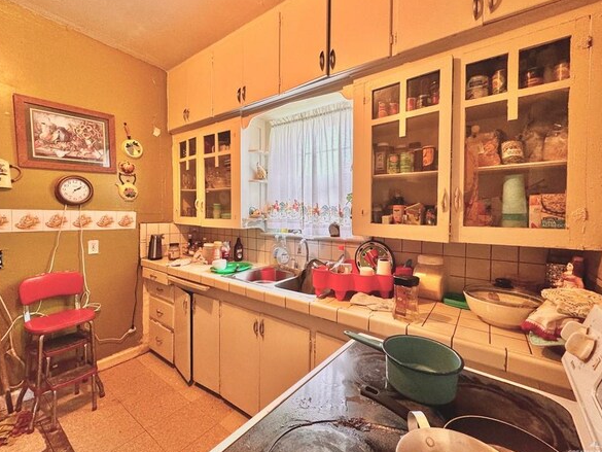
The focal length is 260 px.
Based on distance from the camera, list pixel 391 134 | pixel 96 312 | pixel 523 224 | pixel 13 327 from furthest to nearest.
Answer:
pixel 96 312
pixel 13 327
pixel 391 134
pixel 523 224

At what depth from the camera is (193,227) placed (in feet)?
8.86

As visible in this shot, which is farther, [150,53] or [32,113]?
[150,53]

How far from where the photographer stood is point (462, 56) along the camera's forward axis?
1.09 m

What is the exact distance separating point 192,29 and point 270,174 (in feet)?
3.84

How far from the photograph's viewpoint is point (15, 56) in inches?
65.1

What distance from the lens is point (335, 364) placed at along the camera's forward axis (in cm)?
79

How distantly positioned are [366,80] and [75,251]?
234 centimetres

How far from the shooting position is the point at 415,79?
1.22m

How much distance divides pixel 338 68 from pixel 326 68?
2.7 inches

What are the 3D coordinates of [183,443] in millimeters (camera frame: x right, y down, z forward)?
(-654, 1204, 1478)

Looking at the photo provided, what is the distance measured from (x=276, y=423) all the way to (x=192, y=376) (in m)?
1.72

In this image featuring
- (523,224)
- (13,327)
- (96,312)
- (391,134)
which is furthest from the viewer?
(96,312)

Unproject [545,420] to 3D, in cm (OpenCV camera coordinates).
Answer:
(54, 43, 60)

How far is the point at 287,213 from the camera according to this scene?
2.14 metres

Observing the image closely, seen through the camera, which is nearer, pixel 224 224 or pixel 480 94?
pixel 480 94

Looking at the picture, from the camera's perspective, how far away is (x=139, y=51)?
213 centimetres

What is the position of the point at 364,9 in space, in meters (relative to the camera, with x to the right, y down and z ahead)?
(0.31, -1.05, 1.25)

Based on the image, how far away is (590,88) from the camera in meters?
0.88

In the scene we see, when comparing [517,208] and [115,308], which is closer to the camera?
[517,208]

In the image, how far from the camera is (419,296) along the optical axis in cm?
137

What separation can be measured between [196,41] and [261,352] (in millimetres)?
2292

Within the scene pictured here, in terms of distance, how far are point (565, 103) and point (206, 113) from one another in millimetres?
2083
